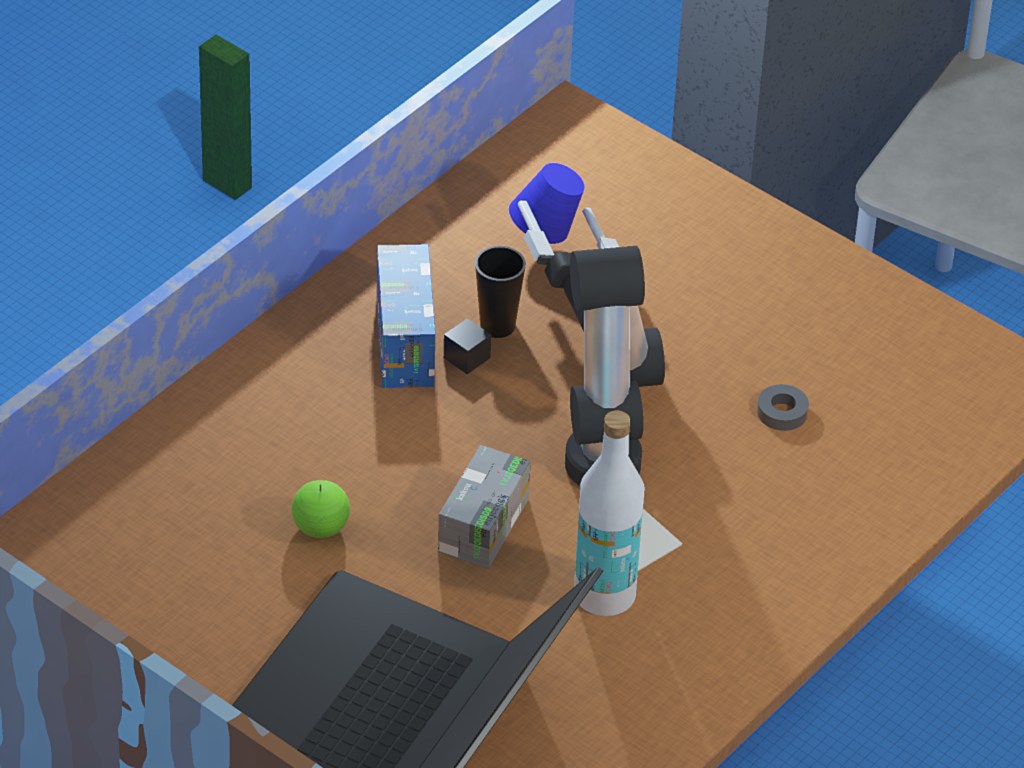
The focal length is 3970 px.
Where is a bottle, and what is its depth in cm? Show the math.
Position in the image: (610, 522)
Edges: (579, 511), (641, 515)
Size in pixels = √((641 − 579)² + (515 − 511)²) = 62 px
True size ≈ 7.4 cm
Depth = focal length × true size ÷ size in pixels = 3970 × 7.4 ÷ 62 = 473.8 cm
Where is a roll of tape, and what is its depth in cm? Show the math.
Position in the image: (786, 398)
Edges: (757, 407), (808, 407)
Size in pixels = 808 − 757 = 51 px
True size ≈ 6.5 cm
Depth = focal length × true size ÷ size in pixels = 3970 × 6.5 ÷ 51 = 506.0 cm
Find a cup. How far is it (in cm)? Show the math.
Position in the image: (499, 288)
Edges: (500, 246), (500, 337)
Size in pixels = 337 − 246 = 91 px
True size ≈ 12.0 cm
Depth = focal length × true size ÷ size in pixels = 3970 × 12.0 ÷ 91 = 523.5 cm
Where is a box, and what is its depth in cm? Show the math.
Position in the image: (405, 316)
Edges: (401, 245), (410, 386)
Size in pixels = √((410 − 401)² + (386 − 245)²) = 141 px
True size ≈ 18.8 cm
Depth = focal length × true size ÷ size in pixels = 3970 × 18.8 ÷ 141 = 529.3 cm
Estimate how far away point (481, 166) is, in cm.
537.6
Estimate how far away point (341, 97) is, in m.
6.810
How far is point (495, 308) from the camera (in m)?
5.097
